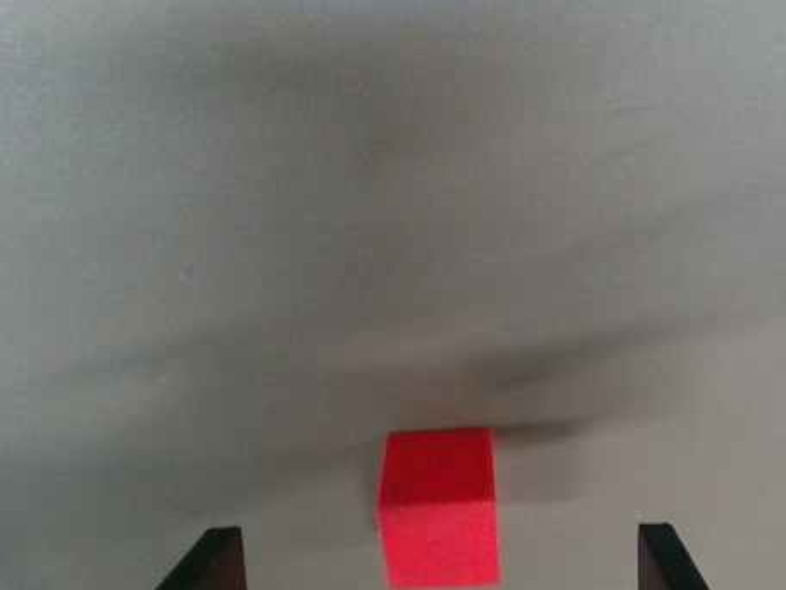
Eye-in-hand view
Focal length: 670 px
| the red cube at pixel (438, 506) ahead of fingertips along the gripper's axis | 30 mm. |
